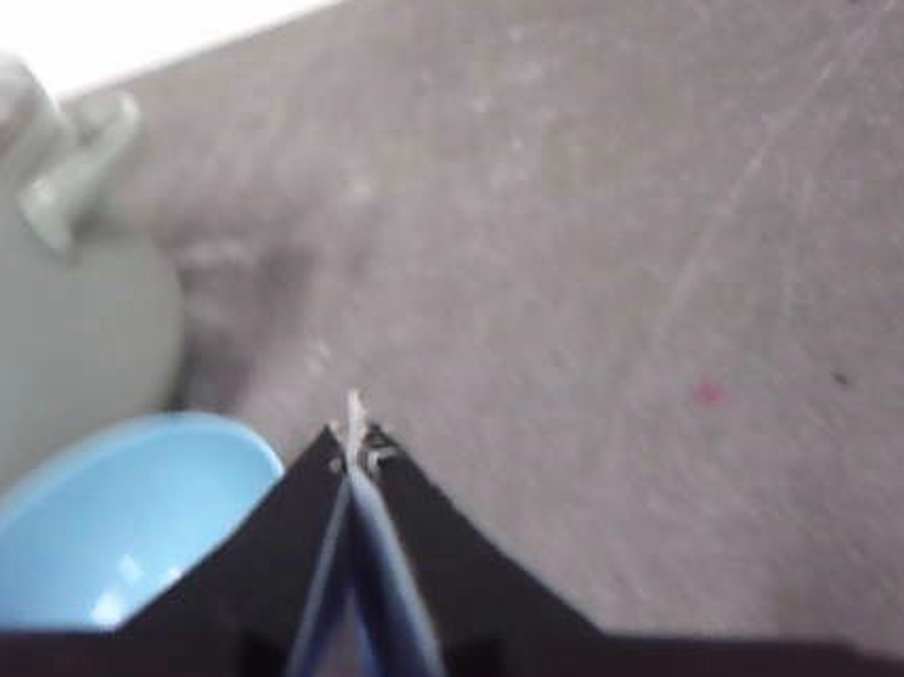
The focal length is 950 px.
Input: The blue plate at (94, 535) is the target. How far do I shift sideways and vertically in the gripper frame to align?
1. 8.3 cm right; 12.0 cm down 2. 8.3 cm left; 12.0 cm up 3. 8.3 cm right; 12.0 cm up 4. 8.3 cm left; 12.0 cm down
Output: 4. 8.3 cm left; 12.0 cm down
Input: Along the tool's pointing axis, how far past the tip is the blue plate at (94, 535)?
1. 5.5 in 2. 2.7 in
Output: 1. 5.5 in
